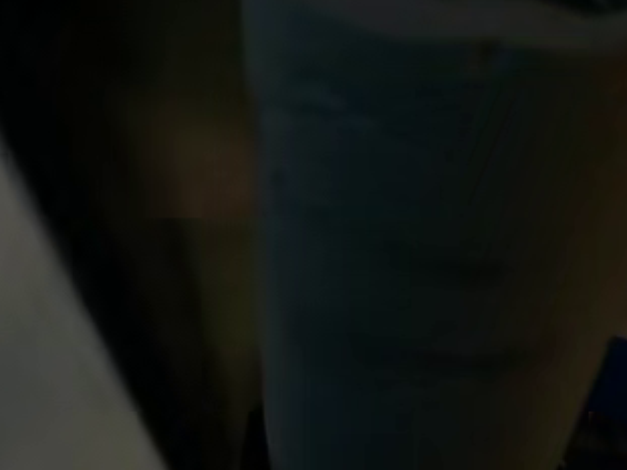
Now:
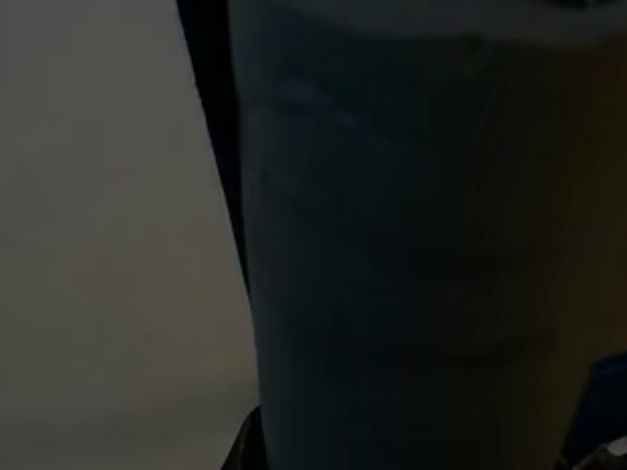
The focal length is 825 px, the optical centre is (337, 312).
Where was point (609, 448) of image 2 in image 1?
hidden
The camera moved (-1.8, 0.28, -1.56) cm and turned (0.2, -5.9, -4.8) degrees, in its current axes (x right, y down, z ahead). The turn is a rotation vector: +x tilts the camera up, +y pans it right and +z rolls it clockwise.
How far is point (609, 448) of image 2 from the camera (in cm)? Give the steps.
Match in image 1: hidden, so can't triangulate
Estimated depth ≈ 75.0 cm
